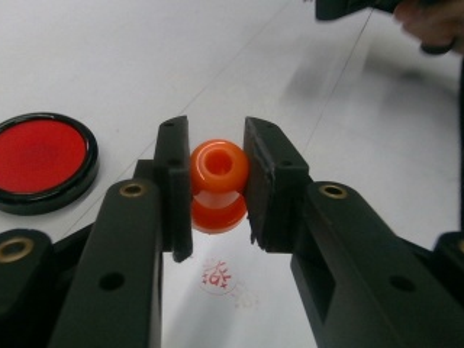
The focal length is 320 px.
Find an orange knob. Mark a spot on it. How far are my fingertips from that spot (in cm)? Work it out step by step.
Where the fingertips would meet: pixel (208, 160), depth ≈ 10.8 cm
Orange knob: pixel (218, 160), depth ≈ 9.4 cm
Forward = object depth − fingertip depth = 9.4 − 10.8 = -1.4 cm
Right of the fingertips ≈ 0.2 cm
Down from the fingertips ≈ 0.0 cm
Total distance = √(forward² + right² + down²) = √((-1.4)² + 0.2² + 0.0²) = 1.4 cm
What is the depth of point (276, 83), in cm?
27.3
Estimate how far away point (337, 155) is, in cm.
22.8
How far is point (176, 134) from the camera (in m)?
0.086
